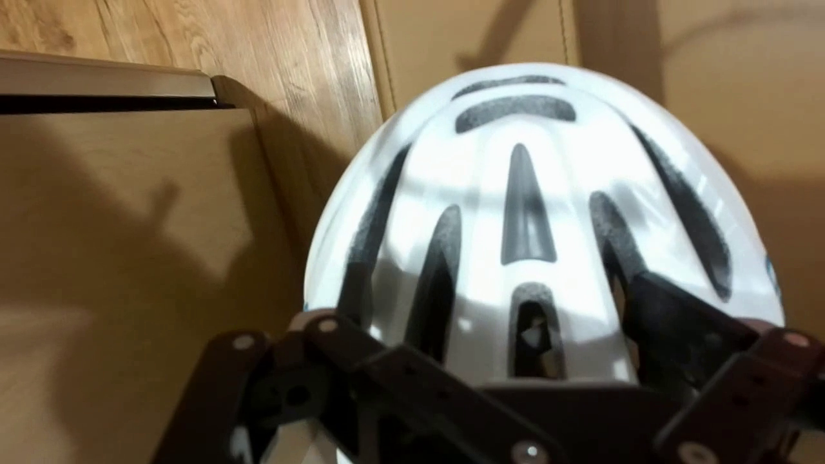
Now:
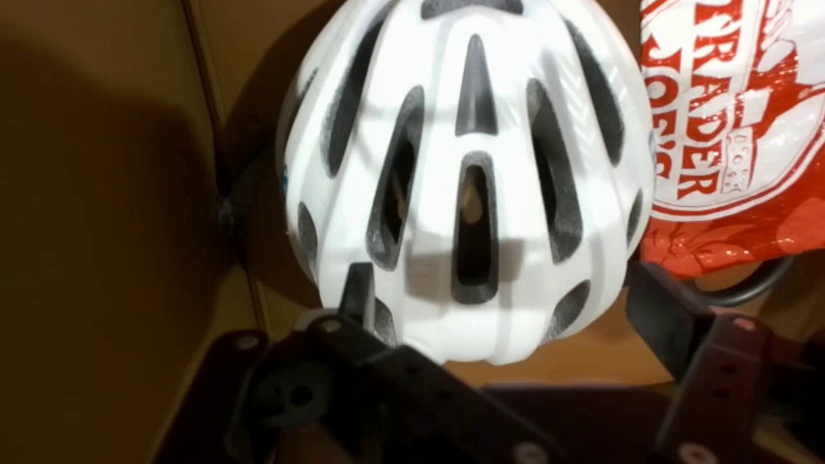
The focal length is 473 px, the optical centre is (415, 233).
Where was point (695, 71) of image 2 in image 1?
out of view
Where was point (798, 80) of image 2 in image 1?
out of view
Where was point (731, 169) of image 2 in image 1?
out of view
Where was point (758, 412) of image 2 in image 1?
on the gripper
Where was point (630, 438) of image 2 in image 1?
on the gripper
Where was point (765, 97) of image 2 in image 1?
out of view
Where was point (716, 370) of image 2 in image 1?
on the gripper
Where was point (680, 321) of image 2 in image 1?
on the gripper
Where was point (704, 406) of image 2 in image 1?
on the gripper
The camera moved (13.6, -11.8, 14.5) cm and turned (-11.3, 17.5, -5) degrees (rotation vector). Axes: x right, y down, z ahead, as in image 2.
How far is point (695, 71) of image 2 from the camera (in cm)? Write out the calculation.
Match in image 1: out of view, so can't triangulate
Depth by eye: about 27.0 cm
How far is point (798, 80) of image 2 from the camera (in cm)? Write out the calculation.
Match in image 1: out of view, so can't triangulate
Depth by eye: about 27.7 cm
